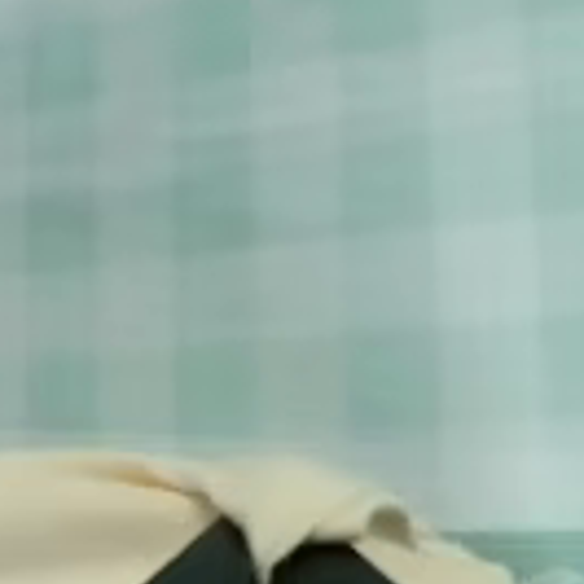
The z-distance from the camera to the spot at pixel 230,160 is 0.465 m.
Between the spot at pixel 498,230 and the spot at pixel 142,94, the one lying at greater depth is the spot at pixel 142,94.
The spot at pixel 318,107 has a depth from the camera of 0.457 m.
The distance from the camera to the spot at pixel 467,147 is 0.432 m.
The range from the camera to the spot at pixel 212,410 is 0.445 m.
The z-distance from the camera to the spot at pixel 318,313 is 0.438 m.
